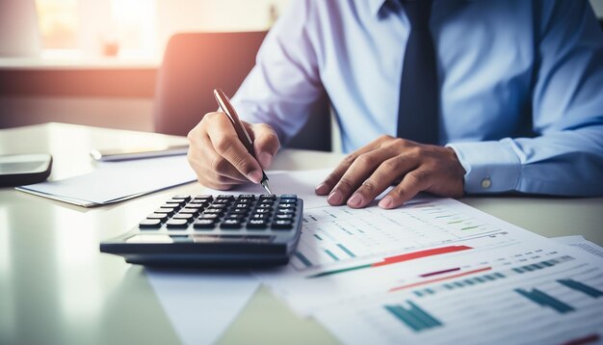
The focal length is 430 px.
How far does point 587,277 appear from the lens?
1.03 ft

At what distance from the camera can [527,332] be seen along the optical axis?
0.81 feet

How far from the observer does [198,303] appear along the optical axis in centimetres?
29

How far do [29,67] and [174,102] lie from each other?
1.30 metres

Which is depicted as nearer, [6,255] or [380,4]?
[6,255]

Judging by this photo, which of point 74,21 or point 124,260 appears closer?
point 124,260

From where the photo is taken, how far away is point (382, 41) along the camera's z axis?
0.95m

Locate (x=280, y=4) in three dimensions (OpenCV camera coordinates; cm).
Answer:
(-10, -80, 203)

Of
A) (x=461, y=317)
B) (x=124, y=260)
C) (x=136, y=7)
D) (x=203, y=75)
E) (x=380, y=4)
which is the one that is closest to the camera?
(x=461, y=317)

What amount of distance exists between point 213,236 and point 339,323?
130 mm

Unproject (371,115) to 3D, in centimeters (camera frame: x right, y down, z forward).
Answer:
(16, -13, 99)

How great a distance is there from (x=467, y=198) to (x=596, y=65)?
46 cm

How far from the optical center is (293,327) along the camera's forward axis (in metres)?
0.27

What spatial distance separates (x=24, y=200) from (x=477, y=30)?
0.85m

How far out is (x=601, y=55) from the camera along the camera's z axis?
79cm

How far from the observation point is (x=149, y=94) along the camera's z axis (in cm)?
206

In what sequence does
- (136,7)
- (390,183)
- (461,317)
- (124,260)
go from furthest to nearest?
1. (136,7)
2. (390,183)
3. (124,260)
4. (461,317)

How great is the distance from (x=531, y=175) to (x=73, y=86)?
2.17 metres

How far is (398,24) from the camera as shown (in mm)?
927

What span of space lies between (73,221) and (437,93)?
2.16ft

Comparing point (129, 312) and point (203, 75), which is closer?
point (129, 312)

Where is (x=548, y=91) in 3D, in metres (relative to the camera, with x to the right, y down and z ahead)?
(0.48, -0.16, 0.82)

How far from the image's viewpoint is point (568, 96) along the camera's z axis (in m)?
0.78
